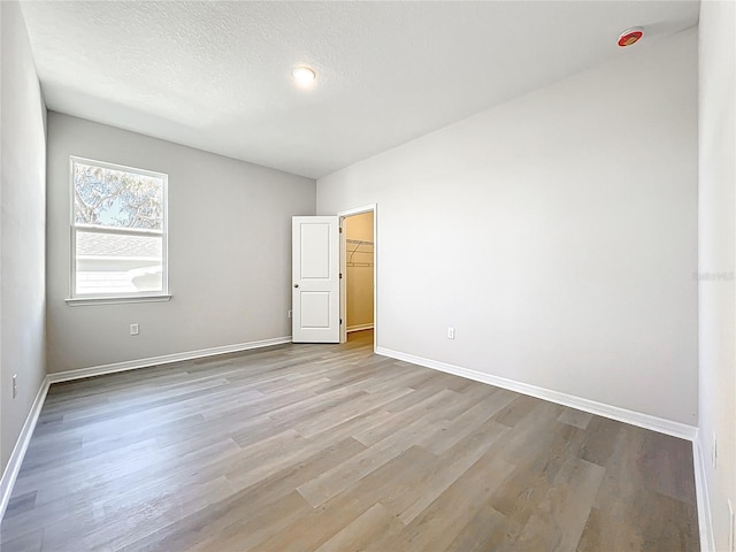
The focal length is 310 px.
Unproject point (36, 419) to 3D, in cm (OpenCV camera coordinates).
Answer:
(-243, 105, 228)

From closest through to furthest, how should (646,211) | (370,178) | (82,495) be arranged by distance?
(82,495)
(646,211)
(370,178)

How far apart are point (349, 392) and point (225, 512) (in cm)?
149

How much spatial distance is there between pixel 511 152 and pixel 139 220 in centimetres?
411

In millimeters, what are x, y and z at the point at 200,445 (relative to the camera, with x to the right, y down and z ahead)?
(-1063, 1077, 1977)

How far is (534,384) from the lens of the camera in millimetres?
2760

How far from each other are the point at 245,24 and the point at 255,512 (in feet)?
9.16

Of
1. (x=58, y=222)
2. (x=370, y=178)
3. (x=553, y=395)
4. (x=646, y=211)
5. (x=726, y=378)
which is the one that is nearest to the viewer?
(x=726, y=378)

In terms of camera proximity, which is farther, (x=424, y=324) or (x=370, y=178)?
(x=370, y=178)

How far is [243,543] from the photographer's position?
1258mm

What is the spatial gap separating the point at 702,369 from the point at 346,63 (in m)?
3.09

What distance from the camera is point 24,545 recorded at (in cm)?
124

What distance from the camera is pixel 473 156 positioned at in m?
3.20

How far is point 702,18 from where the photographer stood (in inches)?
70.9

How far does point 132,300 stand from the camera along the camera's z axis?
3.56 m

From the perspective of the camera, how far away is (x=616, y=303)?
232 cm

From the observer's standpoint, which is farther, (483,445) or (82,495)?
(483,445)

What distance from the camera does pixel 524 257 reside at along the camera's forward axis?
2.81 meters

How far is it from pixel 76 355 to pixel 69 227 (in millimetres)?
1333

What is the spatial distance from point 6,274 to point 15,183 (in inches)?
23.1

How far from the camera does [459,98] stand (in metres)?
2.87

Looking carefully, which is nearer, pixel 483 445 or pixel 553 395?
pixel 483 445

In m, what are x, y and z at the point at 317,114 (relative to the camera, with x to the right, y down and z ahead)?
(-0.51, -1.64, 3.16)
